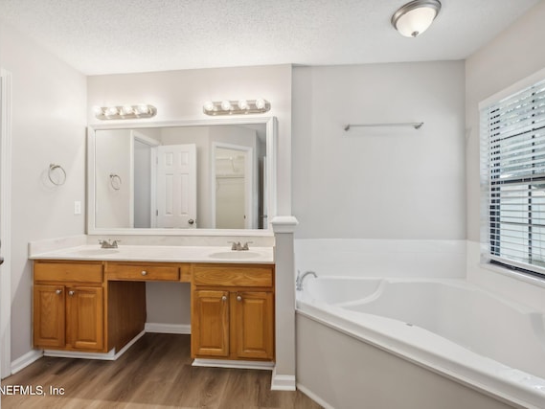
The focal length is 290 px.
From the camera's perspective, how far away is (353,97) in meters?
2.58

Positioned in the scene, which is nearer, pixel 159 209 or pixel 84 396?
pixel 84 396

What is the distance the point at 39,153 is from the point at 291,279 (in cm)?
209

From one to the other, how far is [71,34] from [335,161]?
222cm

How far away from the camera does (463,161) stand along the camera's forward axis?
250 centimetres

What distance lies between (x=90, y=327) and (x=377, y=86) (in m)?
2.97

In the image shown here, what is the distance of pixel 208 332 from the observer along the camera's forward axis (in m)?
2.02

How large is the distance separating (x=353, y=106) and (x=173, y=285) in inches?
89.3

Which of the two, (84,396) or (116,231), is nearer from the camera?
(84,396)

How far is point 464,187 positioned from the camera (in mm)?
2500

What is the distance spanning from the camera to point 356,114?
2574mm

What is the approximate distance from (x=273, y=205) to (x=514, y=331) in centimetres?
178

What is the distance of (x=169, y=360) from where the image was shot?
2163 millimetres

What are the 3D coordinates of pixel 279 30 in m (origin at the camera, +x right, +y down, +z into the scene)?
(0.05, -1.21, 2.03)

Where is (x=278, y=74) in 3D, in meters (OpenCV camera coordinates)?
(0.05, -1.13, 2.53)

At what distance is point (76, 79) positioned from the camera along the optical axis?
8.40 ft

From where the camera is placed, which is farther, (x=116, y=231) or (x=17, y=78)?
(x=116, y=231)

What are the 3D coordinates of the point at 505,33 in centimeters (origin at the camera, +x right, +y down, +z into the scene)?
(161, -119, 206)

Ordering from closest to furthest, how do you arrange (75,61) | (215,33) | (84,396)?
1. (84,396)
2. (215,33)
3. (75,61)

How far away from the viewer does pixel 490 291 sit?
2.16m

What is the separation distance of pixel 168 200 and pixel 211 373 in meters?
1.45

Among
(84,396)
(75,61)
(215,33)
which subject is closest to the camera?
(84,396)

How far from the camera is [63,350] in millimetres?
2114
